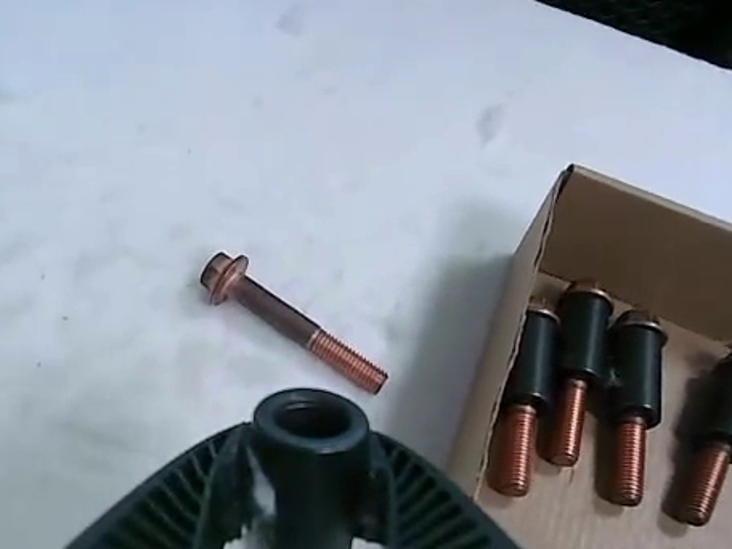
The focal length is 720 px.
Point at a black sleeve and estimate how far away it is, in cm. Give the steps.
Location: (302, 548)
Edges: (248, 500), (366, 509)
Apparent span = sqrt((366 - 248)^2 + (509 - 500)^2) = 118 px
Actual span: about 2.0 cm
Depth = focal length * actual span / apparent span = 720 * 2.0 / 118 = 12.2 cm
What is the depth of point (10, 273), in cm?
26.2
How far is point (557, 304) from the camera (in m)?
0.284
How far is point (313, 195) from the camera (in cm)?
31.1
